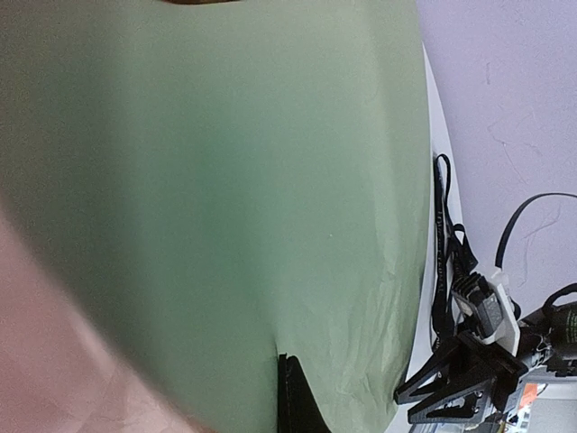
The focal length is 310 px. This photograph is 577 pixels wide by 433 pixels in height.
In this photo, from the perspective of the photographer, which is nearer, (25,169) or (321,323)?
(25,169)

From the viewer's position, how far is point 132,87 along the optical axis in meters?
0.110

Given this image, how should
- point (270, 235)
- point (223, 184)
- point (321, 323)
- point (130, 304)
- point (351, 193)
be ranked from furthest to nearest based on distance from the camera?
1. point (351, 193)
2. point (321, 323)
3. point (270, 235)
4. point (223, 184)
5. point (130, 304)

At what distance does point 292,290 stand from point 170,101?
122mm

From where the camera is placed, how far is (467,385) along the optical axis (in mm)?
194

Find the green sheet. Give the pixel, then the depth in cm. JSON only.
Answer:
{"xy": [224, 180], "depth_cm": 14.5}

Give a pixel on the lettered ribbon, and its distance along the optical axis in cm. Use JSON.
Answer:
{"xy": [439, 262], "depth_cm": 38.7}

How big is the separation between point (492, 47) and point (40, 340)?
70.1 cm

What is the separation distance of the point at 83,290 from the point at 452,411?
0.964 ft

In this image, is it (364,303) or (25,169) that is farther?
(364,303)

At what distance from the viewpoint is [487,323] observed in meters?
0.194

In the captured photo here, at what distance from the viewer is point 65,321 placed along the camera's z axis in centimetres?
8.8

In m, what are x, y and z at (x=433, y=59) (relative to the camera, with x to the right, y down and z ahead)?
(0.304, -0.302, 0.510)

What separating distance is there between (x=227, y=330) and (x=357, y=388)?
5.90 inches

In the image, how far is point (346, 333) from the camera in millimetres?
214

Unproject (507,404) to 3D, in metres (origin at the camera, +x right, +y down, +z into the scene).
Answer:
(0.195, 0.166, 0.177)

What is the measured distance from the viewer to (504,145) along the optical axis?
1.592 ft

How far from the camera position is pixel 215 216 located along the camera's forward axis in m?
0.142

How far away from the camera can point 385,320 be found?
26.1cm
